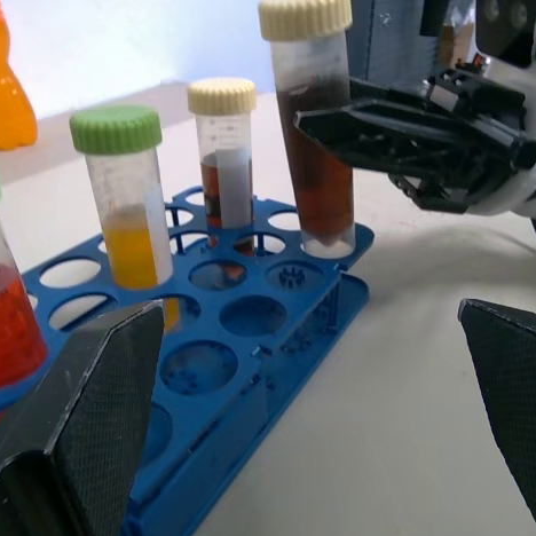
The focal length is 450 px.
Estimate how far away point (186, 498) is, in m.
0.150
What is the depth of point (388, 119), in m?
0.191
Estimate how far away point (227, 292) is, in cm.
20.6
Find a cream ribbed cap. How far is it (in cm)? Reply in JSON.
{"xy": [305, 20], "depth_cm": 17.9}
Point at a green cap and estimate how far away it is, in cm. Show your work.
Pixel: (117, 132)
Opposite edges: (72, 132), (160, 128)
Size in pixels = √((160 − 72)² + (132 − 128)²) = 88 px
True size ≈ 3.4 cm
Distance = focal length × true size ÷ size in pixels = 450 × 3.4 ÷ 88 = 17.4 cm
